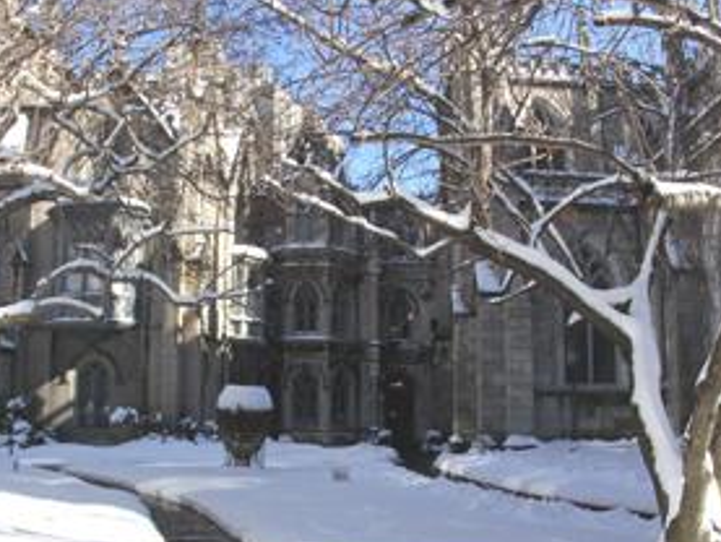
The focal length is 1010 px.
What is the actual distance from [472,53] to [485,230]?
2.02m

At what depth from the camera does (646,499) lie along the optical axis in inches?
561

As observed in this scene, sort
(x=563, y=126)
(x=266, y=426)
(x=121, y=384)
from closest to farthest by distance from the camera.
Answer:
(x=563, y=126) → (x=266, y=426) → (x=121, y=384)

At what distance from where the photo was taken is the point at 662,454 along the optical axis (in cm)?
945

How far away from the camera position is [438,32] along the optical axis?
9.07 metres

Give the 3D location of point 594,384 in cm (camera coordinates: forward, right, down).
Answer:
(2612, 592, 294)

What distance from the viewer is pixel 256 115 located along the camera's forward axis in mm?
14482

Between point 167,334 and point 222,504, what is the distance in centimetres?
2646

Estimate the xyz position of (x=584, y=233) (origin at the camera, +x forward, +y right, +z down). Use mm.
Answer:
(23982, 5121, -814)

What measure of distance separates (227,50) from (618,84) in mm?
5558

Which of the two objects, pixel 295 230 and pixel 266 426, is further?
pixel 295 230

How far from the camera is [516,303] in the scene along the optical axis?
25.4m

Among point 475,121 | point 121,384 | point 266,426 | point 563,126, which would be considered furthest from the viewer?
point 121,384

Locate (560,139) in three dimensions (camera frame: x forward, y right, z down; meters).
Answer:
(9.56, 1.81, -1.18)

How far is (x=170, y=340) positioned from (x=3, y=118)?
91.3 ft

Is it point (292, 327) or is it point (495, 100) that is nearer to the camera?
point (495, 100)

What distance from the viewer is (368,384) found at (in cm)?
4854

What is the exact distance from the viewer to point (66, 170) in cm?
2331

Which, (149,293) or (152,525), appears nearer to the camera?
(152,525)

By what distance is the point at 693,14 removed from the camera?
844 cm

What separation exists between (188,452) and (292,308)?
613 inches

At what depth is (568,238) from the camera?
84.8ft

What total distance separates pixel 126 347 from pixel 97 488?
22.5m
